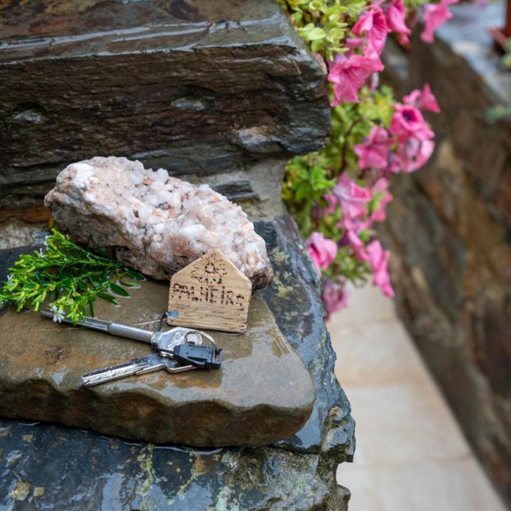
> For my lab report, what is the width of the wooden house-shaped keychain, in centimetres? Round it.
about 5 cm
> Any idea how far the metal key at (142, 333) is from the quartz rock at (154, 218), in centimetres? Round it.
about 7 cm
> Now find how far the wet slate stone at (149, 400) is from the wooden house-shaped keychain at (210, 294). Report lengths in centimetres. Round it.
about 7 cm
